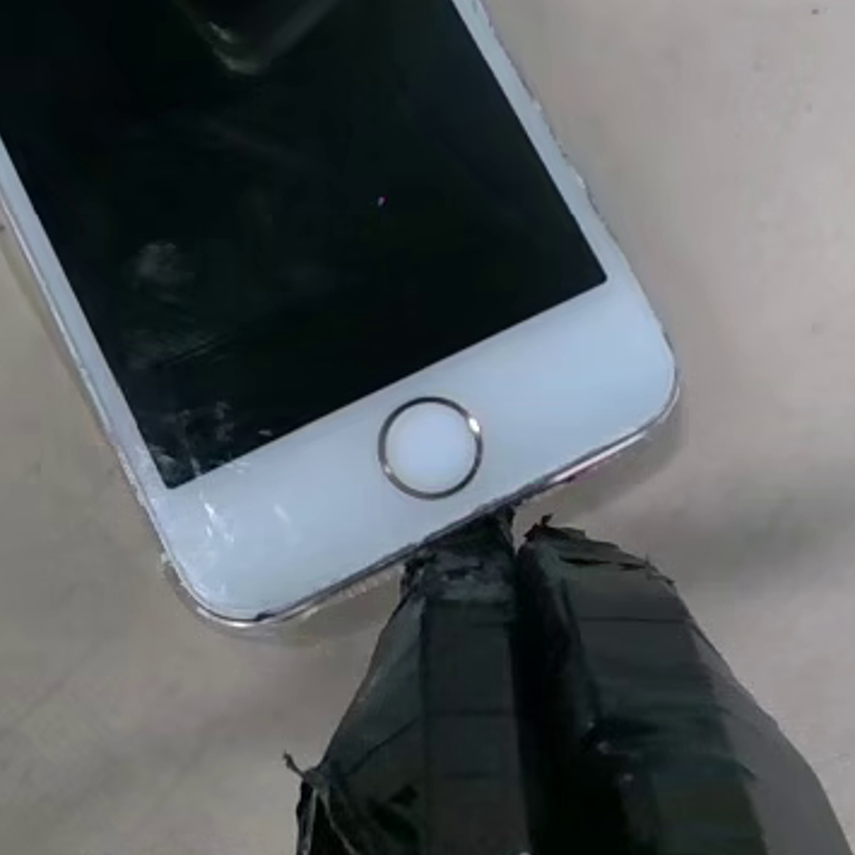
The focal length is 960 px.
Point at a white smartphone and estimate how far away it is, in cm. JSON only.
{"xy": [348, 314], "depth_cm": 9.7}
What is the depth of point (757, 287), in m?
0.12
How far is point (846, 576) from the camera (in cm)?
11.5
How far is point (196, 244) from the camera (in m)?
0.10
